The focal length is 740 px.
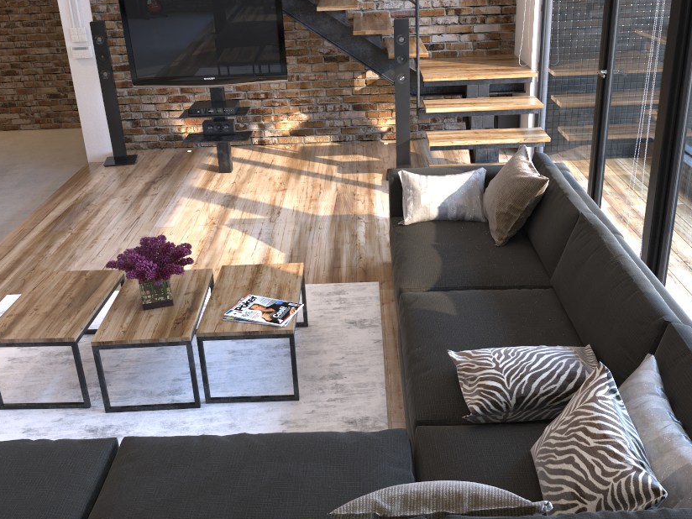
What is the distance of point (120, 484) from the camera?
2.23 metres

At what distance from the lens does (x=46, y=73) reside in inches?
331

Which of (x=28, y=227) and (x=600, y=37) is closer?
(x=600, y=37)

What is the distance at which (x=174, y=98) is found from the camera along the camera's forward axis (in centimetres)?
673

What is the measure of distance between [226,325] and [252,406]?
1.21ft

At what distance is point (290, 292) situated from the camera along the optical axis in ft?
11.0

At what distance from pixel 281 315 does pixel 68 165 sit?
196 inches

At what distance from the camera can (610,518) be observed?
1570 mm

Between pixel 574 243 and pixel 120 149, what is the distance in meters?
4.61

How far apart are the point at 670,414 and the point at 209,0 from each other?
15.0 feet

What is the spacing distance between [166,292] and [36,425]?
2.47 feet

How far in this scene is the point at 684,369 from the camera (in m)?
2.11

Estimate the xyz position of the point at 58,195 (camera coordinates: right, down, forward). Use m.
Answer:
(-2.37, -0.53, 6.16)

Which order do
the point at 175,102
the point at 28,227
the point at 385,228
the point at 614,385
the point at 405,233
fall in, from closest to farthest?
the point at 614,385 < the point at 405,233 < the point at 385,228 < the point at 28,227 < the point at 175,102

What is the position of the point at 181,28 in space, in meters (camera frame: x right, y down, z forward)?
(-1.23, -1.73, 5.56)

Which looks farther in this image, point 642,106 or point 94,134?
point 94,134

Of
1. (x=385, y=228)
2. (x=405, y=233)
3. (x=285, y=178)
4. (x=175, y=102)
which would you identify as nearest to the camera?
(x=405, y=233)

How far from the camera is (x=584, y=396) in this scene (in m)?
2.05

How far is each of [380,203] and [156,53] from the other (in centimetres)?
207

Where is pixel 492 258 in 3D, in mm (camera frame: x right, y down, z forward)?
(700, -6, 3549)

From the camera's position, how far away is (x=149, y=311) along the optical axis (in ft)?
10.6

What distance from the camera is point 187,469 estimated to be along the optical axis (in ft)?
7.39

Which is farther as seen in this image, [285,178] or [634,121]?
[285,178]
